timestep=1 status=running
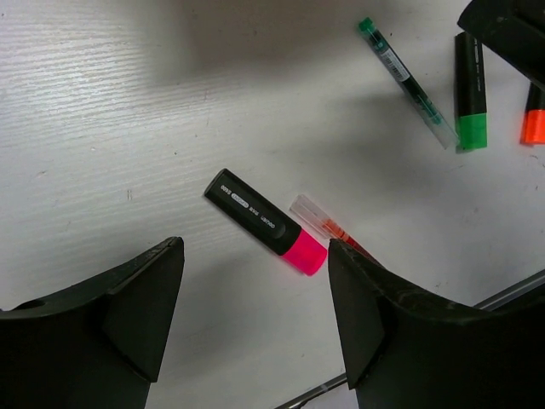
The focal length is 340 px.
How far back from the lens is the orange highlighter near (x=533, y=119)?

Roughly 34.3 centimetres.

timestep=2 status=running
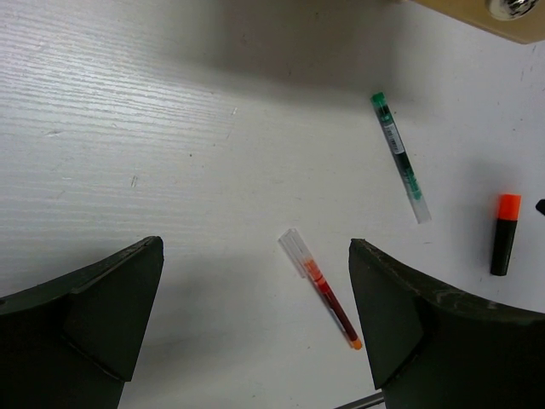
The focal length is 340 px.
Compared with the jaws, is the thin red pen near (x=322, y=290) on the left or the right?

Right.

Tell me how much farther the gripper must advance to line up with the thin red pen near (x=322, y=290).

Roughly 4.4 centimetres.

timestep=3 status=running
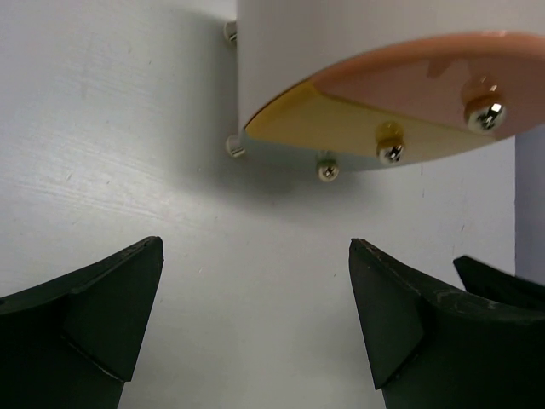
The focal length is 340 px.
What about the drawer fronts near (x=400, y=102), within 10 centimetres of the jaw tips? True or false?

False.

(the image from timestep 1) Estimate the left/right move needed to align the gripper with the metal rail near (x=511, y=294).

Right: 28.9 centimetres.

